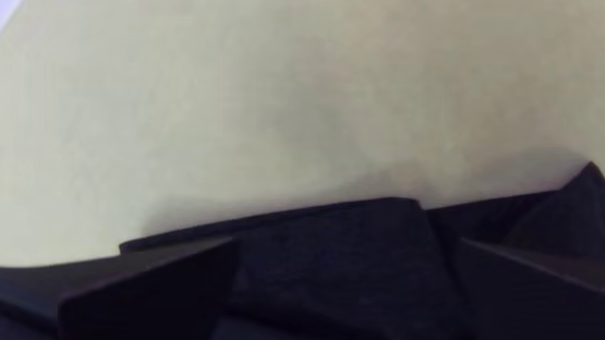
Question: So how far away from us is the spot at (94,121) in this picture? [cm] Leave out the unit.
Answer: 19.0

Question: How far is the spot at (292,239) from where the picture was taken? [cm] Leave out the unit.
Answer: 15.5

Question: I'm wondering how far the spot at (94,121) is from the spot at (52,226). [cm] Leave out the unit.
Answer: 7.1

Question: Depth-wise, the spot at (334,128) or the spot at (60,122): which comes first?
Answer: spot at (334,128)

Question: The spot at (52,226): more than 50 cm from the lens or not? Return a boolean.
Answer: false

